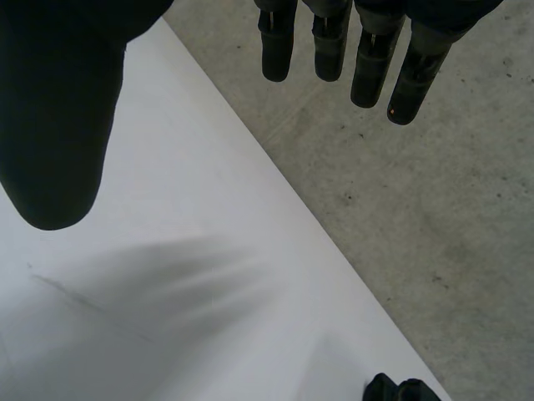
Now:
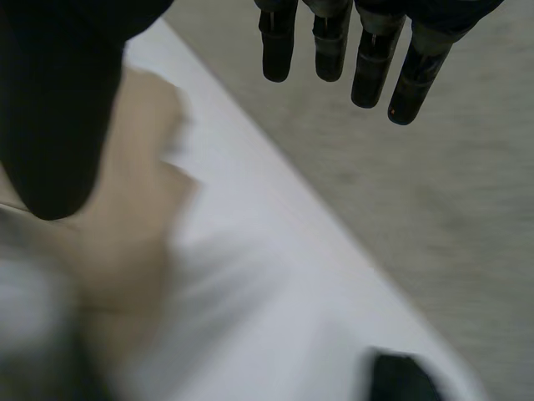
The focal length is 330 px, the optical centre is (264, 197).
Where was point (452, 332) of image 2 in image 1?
[456, 373]
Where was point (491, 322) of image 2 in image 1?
[498, 363]
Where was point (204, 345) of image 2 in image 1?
[193, 346]
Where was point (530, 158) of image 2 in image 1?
out of view
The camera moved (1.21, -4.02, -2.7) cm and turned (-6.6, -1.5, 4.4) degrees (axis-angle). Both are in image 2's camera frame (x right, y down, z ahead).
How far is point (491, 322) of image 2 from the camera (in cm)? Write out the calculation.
Same point in image 1: (498, 363)
Lens distortion: small
With the camera's turn undone = (498, 363) rotated by (6.6, 1.5, -4.4) degrees = (510, 303)
Shift in x = 510 − 491 = 19 px
Pixels from centre = 510 − 264 = 246 px
Depth = (focal length × move right − pixels from centre × move ahead) / shift = (330 × 1.21 − 246 × (-2.7)) / 19 = (399.3 − (-664.2)) / 19 = 1063.5 / 19 = 56.0 cm
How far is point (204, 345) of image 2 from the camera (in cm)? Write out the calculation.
Same point in image 1: (193, 346)
Lens distortion: small
With the camera's turn undone = (193, 346) rotated by (6.6, 1.5, -4.4) degrees = (215, 306)
Shift in y = 306 − 345 = -39 px
Pixels from centre = 306 − 197 = 109 px
Depth = (focal length × move down − pixels from centre × move ahead) / shift = (330 × (-4.02) − 109 × (-2.7)) / (-39) = (-1326.6 − (-294.3)) / (-39) = -1032.3 / (-39) = 26.5 cm
